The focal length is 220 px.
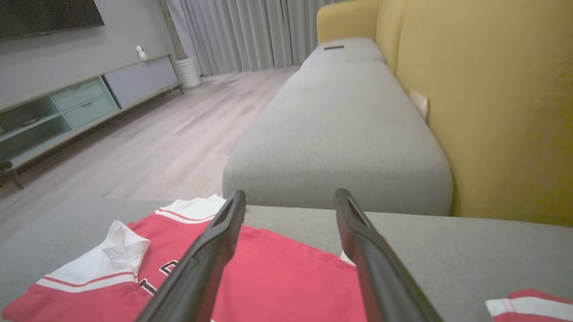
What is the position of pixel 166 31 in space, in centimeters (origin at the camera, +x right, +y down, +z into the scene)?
(-163.9, -200.3, 292.8)

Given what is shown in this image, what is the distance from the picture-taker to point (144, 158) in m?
1.49

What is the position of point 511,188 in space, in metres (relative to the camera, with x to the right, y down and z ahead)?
(0.390, 0.018, 0.367)

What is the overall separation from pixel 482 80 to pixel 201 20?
157.33 inches

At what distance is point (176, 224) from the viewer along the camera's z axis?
1.194 ft

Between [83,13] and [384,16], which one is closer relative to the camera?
[384,16]

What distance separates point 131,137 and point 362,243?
89.26 inches

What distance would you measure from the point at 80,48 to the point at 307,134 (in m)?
2.66

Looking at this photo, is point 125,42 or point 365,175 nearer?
point 365,175

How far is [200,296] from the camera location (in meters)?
0.06

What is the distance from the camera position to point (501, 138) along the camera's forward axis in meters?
0.36

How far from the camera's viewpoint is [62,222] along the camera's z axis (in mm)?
431

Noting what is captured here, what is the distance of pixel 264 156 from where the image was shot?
0.56m

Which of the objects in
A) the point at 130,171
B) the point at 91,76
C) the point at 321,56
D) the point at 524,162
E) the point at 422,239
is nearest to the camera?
the point at 422,239

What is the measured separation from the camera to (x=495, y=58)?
36.4 cm

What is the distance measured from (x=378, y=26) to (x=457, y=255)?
2302 millimetres

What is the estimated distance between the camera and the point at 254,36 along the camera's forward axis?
10.762 feet

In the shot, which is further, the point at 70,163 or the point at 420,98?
the point at 70,163

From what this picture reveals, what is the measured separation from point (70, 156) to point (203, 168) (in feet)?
4.64

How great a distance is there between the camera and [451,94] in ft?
1.75

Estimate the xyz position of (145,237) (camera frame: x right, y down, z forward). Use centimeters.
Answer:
(-22.6, 9.4, 34.7)

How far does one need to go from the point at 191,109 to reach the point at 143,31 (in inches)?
54.40

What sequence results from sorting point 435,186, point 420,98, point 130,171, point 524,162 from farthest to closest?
point 130,171 → point 420,98 → point 435,186 → point 524,162
